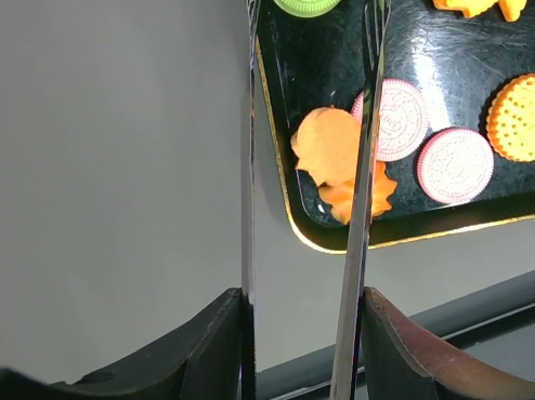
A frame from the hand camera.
tool tip to the pink cookie at pixel x=403, y=105 along axis = 128 mm
sideways alignment to the black tray at pixel x=458, y=58 = 86 mm to the right
fingertip plane to the orange cookie at pixel x=530, y=114 = 128 mm
the pink cookie at pixel x=403, y=105 lateral side = right
